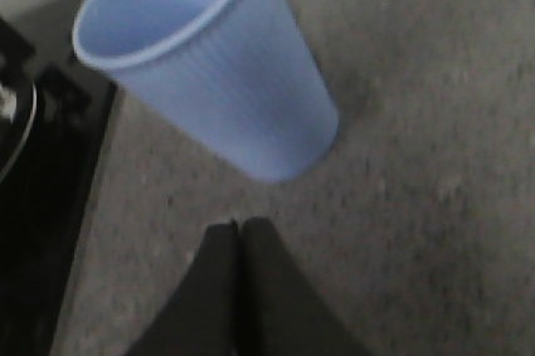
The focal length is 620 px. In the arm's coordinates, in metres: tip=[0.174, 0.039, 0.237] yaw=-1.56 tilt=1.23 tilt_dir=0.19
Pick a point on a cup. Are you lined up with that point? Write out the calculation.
Cup: pixel (212, 19)
Going straight down, the gripper lands: below the picture
Gap right in the picture ≈ -0.017 m
Gap up in the picture ≈ 0.101 m
Picture right, in the arm's axes = (cos(yaw), sin(yaw)) = (cos(-1.56), sin(-1.56)) = (0.011, -1.000)
Picture up, in the arm's axes = (-sin(yaw), cos(yaw)) = (1.000, 0.011)
Move = gap right * picture right + gap up * picture up = -0.017 * (0.011, -1.000) + 0.101 * (1.000, 0.011) = (0.101, 0.018) m
New position = tip + move = (0.174, 0.039) + (0.101, 0.018) = (0.275, 0.057) m
Distance to move = sqrt(0.101^2 + 0.018^2) = 0.103 m
Lined up (within 0.02 m)? 0.103 >= 0.02, so no
